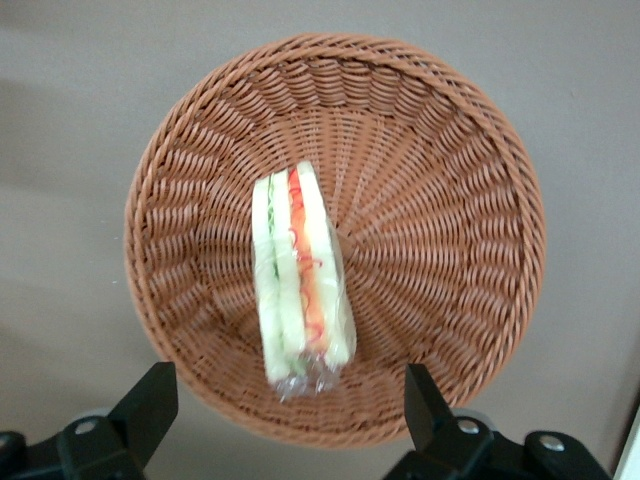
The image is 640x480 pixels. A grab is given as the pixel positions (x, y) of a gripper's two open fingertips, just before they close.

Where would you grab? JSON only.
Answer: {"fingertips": [[239, 288], [352, 248]]}

